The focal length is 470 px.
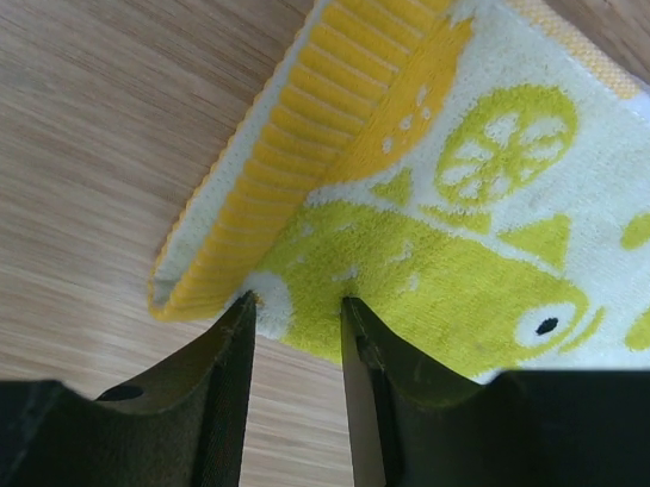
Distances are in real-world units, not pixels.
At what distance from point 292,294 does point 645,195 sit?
113 millimetres

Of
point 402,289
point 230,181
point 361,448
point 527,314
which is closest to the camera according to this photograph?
point 361,448

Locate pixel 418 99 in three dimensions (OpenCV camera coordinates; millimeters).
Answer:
(22, -35, 114)

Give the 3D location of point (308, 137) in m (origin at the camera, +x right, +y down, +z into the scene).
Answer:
(-0.004, -0.026, 0.115)

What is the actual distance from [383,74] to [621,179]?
0.083m

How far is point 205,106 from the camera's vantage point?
11.2 centimetres

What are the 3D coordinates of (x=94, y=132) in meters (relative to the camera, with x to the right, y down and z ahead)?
(-0.056, -0.027, 0.111)

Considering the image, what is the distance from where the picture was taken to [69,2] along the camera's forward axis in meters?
0.094

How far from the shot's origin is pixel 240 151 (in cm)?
11.7

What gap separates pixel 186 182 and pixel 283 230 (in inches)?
1.14

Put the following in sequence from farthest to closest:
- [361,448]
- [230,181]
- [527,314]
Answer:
[527,314] → [230,181] → [361,448]

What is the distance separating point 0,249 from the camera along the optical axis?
12.6 centimetres

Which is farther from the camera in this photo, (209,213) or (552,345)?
(552,345)

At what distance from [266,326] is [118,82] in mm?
86

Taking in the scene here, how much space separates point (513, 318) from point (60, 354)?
0.158 m

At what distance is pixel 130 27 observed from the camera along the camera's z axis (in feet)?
0.325

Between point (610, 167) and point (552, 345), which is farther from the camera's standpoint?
point (552, 345)

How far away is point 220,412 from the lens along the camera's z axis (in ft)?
0.260

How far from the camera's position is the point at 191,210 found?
0.126 meters

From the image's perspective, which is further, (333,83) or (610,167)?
(610,167)

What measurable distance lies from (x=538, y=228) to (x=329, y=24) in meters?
0.089

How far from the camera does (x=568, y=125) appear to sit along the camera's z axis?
0.125 m

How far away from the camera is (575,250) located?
0.155 metres
